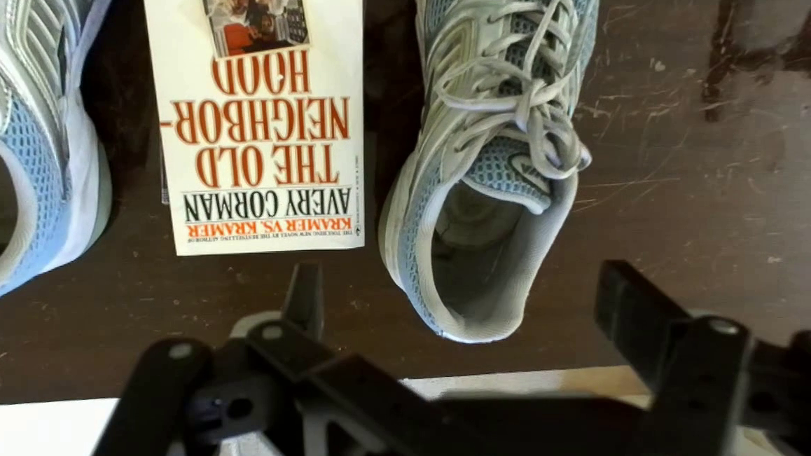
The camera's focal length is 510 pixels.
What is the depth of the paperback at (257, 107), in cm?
26.0
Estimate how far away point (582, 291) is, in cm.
37.1
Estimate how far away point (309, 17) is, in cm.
25.6
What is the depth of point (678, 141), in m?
0.342
